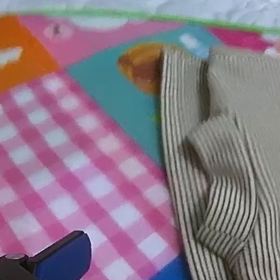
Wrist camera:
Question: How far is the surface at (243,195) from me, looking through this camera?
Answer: 21.5 cm

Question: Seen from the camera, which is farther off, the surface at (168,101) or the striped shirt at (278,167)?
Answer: the surface at (168,101)

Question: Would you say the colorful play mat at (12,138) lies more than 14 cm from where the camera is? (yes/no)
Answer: yes

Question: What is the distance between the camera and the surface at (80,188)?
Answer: 24.0 cm

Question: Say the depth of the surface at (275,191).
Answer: 21.8 cm

